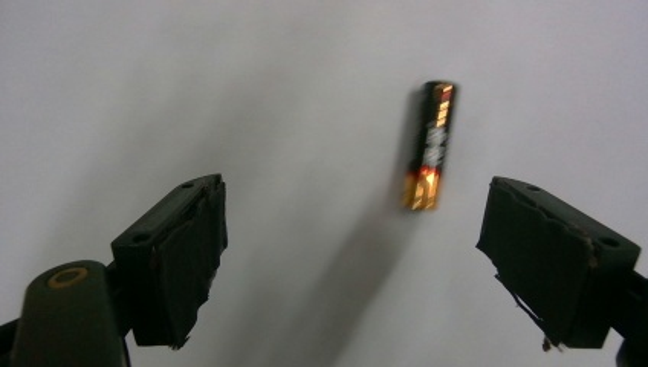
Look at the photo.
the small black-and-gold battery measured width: 0.5 inches
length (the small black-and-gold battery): 2.0 inches
